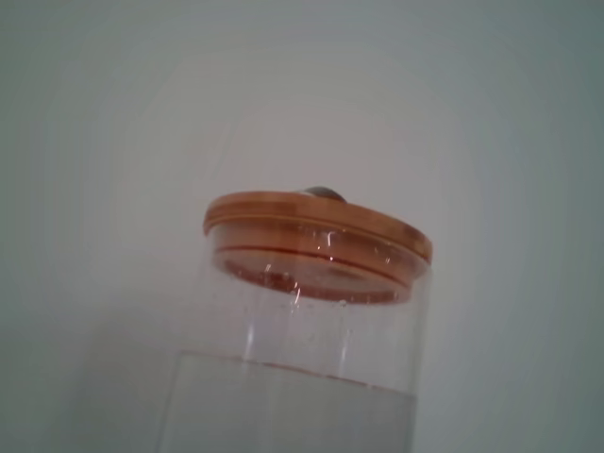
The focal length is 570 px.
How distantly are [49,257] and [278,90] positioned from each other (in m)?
0.231

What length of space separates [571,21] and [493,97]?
0.133 meters

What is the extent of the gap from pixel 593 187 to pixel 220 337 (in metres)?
0.418

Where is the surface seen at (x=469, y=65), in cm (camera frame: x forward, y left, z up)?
(55.6, -16.7, 15.7)

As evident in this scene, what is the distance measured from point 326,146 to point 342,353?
211mm

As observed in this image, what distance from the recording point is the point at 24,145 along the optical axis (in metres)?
0.436

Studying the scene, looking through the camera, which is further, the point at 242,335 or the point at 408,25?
the point at 408,25

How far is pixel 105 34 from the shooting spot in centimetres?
46.7

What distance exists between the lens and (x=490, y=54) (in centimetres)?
56.4

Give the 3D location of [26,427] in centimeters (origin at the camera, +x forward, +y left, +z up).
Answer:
(40.7, 18.8, -13.9)

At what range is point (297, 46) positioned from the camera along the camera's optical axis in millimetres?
511

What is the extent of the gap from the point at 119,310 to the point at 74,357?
0.148 feet

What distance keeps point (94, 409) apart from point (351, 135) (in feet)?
0.997

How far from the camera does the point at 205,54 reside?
48.7 cm

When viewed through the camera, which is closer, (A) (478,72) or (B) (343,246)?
(B) (343,246)

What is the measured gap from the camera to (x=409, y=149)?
52.5cm

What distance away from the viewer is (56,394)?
41.5cm

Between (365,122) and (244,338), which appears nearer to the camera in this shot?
(244,338)

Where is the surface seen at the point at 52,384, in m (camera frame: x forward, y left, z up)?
(0.416, 0.174, -0.111)

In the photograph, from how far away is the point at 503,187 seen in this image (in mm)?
546

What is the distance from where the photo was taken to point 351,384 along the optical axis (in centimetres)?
33.5
